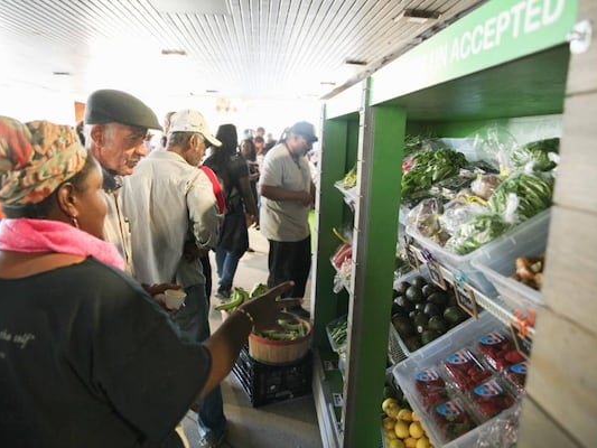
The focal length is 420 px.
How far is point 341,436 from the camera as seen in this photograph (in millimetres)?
2071

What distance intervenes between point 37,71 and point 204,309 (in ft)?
20.9

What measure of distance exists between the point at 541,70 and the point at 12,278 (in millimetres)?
1163

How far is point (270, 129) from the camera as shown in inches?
558

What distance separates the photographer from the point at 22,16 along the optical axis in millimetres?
3186

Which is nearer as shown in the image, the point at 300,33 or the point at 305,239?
the point at 300,33

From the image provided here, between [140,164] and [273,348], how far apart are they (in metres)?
1.45

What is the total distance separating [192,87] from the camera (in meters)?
8.51

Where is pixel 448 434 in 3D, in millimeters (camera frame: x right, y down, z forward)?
(504, 706, 1397)

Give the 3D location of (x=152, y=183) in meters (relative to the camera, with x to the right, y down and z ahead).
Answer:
(-0.75, -0.21, 2.13)

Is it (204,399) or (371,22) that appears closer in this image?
(204,399)

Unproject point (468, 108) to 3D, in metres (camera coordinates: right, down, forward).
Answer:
(0.68, -0.46, 1.65)

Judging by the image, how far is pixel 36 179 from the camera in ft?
2.92

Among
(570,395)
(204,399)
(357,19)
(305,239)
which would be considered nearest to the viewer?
(570,395)

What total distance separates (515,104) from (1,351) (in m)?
1.67

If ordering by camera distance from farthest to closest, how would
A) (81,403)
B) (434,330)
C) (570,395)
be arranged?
(434,330) > (81,403) > (570,395)

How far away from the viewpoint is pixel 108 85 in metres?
8.49

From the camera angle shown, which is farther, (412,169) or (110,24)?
(110,24)

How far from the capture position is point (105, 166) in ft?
6.04

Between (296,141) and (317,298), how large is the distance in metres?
1.36

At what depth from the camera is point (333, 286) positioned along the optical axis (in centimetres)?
316

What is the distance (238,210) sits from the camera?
421 centimetres

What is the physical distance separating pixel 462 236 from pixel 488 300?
20 cm
